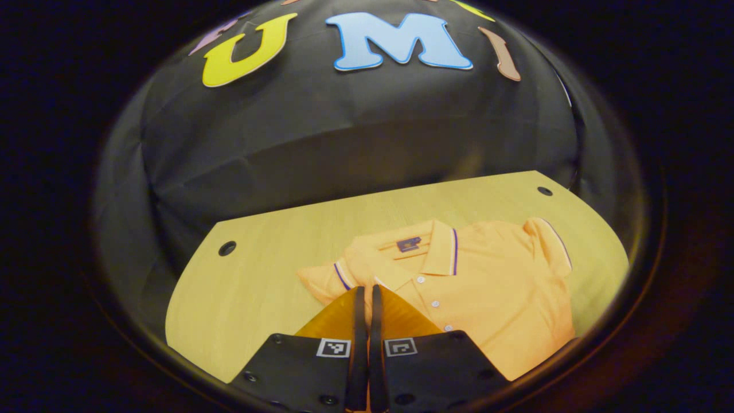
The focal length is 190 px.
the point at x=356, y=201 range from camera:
42 centimetres
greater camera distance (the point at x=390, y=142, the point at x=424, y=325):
The point at x=390, y=142
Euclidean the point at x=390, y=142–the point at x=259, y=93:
38 centimetres
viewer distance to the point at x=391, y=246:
28 centimetres
